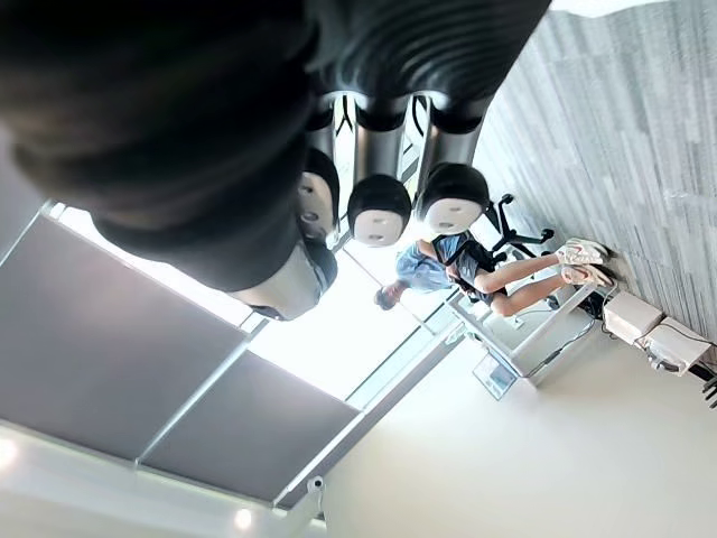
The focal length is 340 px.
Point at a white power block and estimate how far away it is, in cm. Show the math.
Pixel: (631, 318)
Edge pixels: (617, 336), (642, 300)
Size in the image = sqrt((642 - 617)**2 + (336 - 300)**2) = 44 px
Physical size ~ 21.6 cm
Depth = focal length * physical size / size in the image = 340 * 21.6 / 44 = 166.9 cm
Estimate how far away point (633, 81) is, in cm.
85.6
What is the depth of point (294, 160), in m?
0.069
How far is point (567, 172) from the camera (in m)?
1.362
